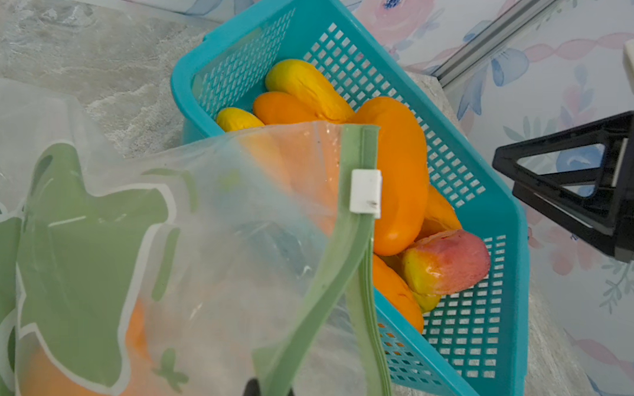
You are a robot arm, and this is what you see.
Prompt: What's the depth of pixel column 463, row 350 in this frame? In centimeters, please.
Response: 39.6 cm

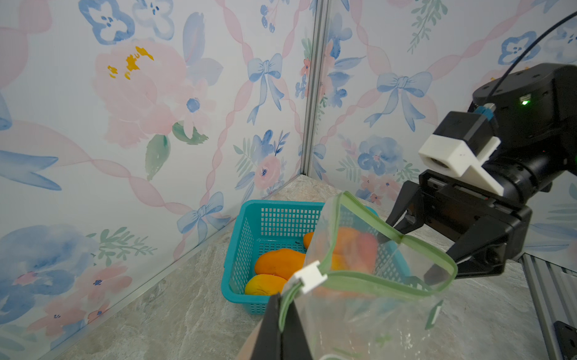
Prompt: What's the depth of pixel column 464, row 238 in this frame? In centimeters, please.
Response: 20.4 cm

